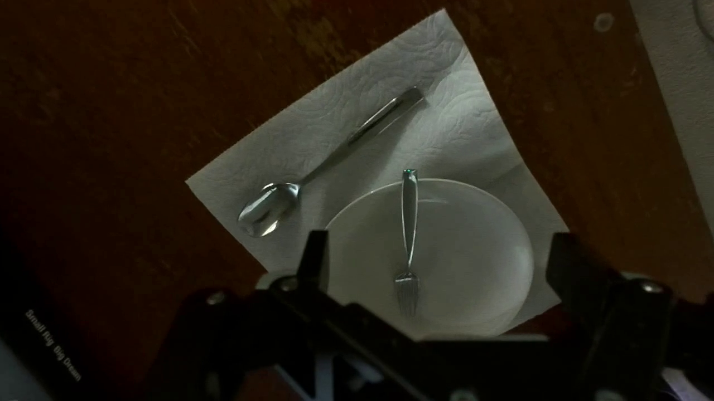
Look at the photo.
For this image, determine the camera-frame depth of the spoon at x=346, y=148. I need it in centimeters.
Depth: 36.9 centimeters.
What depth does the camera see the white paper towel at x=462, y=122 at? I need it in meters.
Close to 0.338 meters.
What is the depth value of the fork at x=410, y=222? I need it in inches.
It's roughly 14.9 inches from the lens.
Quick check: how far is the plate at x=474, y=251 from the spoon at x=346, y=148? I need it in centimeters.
Around 16.2 centimeters, point to point.
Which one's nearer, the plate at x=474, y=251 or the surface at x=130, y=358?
The plate at x=474, y=251 is closer.
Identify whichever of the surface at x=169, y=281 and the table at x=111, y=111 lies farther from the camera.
The surface at x=169, y=281 lies farther out.
